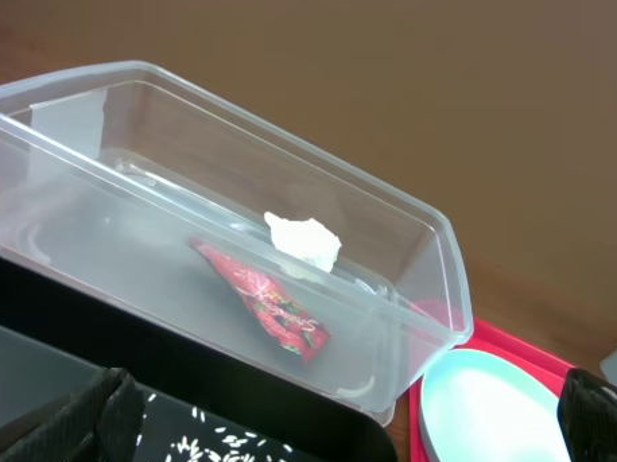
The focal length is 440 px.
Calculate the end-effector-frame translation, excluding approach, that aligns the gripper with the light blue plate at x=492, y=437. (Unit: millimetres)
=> To line the gripper up with the light blue plate, it should move 113 millimetres right and 226 millimetres down.
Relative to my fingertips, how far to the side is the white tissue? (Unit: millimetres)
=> Relative to the jaws, the side-to-side position of the white tissue is 41 millimetres left.
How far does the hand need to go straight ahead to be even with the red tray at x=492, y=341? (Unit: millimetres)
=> Along where the gripper points, the separation between its tips and the red tray at x=492, y=341 is 300 millimetres.
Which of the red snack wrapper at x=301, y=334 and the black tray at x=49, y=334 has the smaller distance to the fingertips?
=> Out of the red snack wrapper and the black tray at x=49, y=334, the TCP is closer to the red snack wrapper.
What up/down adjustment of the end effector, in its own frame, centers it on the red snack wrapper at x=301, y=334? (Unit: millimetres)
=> The up/down offset of the red snack wrapper at x=301, y=334 from the tool axis, in gripper coordinates, is 106 millimetres down.
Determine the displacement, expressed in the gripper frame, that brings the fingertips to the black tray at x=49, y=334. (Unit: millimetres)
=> Measured from the fingertips in the gripper's frame, the black tray at x=49, y=334 lies 170 millimetres left, 85 millimetres down and 124 millimetres forward.
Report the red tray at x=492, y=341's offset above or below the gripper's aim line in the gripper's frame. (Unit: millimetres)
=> The TCP, moving up or down in gripper coordinates to center on the red tray at x=492, y=341, needs to go 234 millimetres down.
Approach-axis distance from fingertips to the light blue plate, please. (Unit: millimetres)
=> For the fingertips to be even with the light blue plate, the arm must advance 172 millimetres.
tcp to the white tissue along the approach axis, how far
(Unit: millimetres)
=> The approach depth from the fingertips to the white tissue is about 266 millimetres.
